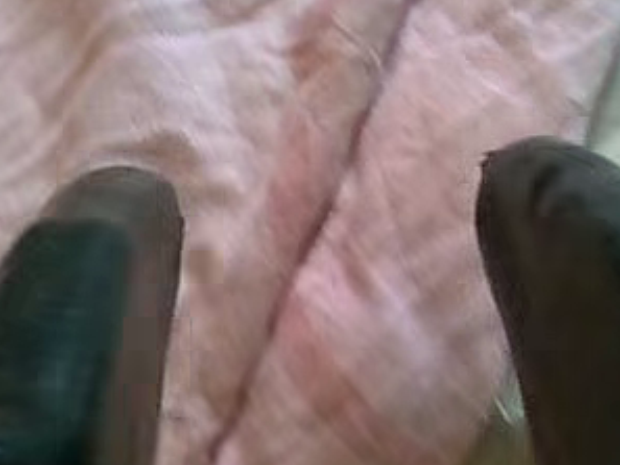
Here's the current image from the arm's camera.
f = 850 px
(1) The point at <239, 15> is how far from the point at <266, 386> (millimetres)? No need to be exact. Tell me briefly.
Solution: It's about 80 mm.
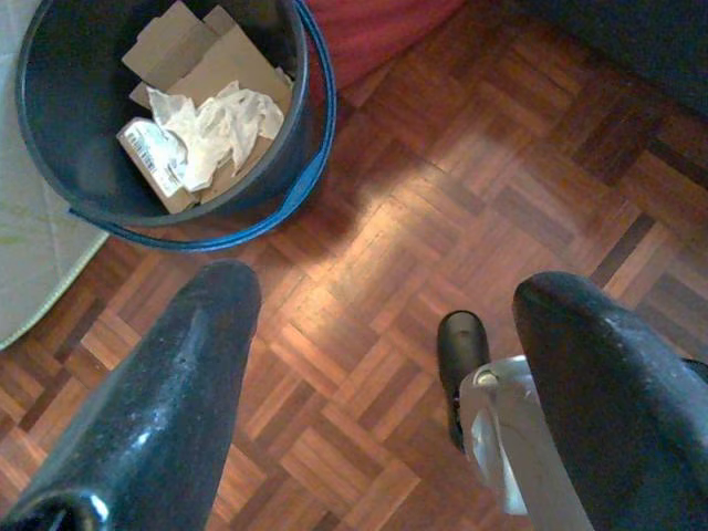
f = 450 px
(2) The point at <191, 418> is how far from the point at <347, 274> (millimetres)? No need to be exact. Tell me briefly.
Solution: It's about 608 mm.
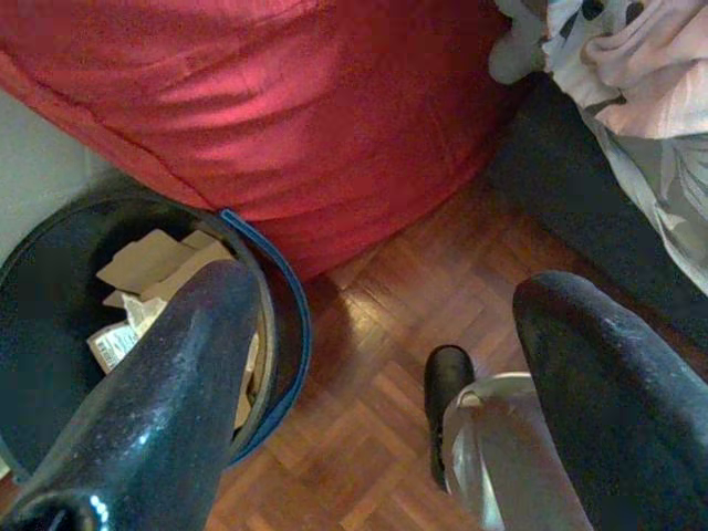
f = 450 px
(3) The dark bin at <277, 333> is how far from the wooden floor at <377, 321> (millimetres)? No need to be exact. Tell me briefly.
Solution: It's about 289 mm.
